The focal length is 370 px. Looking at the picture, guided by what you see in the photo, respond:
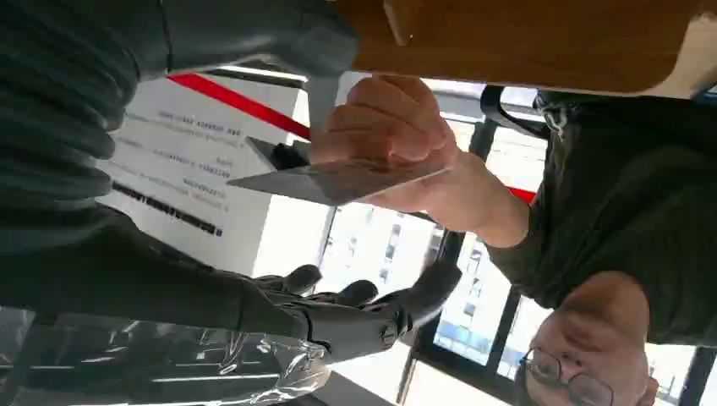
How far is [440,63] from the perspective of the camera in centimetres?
14.1

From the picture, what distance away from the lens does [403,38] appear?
14.4cm

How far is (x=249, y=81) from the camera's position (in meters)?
3.52

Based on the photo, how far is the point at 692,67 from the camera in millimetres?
101

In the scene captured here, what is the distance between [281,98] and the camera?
3.36 m

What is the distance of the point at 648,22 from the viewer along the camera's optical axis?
10.8cm

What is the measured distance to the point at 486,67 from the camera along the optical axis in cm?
13.2

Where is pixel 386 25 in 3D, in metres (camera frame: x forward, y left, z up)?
(0.153, -0.012, 0.076)

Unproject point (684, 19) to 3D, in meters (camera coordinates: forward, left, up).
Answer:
(0.103, -0.092, 0.053)

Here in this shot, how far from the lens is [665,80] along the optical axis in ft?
0.34

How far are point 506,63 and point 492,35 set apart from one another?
11 millimetres

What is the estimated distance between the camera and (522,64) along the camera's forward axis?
126 mm

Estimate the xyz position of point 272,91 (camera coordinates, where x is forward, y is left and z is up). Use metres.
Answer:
(3.400, 0.804, 1.061)
